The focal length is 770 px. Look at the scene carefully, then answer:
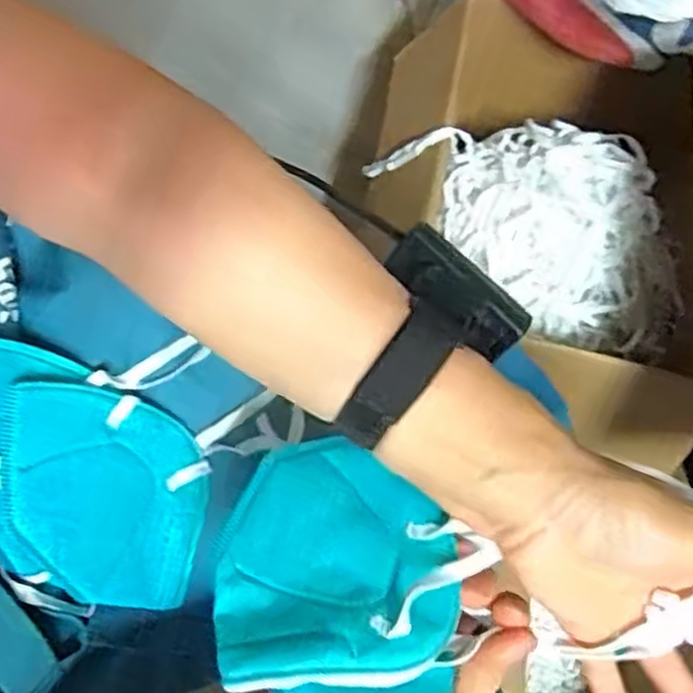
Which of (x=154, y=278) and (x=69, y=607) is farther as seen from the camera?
(x=69, y=607)

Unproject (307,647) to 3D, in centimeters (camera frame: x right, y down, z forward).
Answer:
(-1.6, 12.0, 30.6)

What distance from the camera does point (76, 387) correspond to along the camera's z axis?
40.2 centimetres

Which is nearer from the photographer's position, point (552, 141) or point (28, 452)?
point (28, 452)

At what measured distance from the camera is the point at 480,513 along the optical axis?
323mm

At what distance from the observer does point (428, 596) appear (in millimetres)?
327

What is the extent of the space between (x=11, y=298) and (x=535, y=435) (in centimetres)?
28.6

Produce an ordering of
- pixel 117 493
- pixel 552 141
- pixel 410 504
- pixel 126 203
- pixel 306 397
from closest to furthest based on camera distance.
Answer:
pixel 126 203 < pixel 306 397 < pixel 410 504 < pixel 117 493 < pixel 552 141

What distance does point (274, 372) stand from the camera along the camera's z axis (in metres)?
0.33

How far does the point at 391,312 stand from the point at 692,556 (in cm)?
15.3

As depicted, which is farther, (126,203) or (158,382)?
(158,382)

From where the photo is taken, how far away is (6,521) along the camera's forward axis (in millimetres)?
366

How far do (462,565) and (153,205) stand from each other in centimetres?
19.9

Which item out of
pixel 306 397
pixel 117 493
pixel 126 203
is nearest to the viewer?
pixel 126 203

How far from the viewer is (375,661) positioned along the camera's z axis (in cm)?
30.4

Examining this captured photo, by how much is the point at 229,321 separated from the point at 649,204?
20.15 inches

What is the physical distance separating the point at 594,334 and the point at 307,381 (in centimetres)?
44.8

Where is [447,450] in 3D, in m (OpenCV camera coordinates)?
(0.041, 0.042, 0.311)

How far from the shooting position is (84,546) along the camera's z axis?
0.38m

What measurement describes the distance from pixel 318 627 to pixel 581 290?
1.516ft

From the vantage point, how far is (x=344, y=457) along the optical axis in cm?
37.5

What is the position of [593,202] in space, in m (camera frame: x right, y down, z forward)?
(0.215, -0.125, 0.683)

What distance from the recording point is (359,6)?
45.92 inches
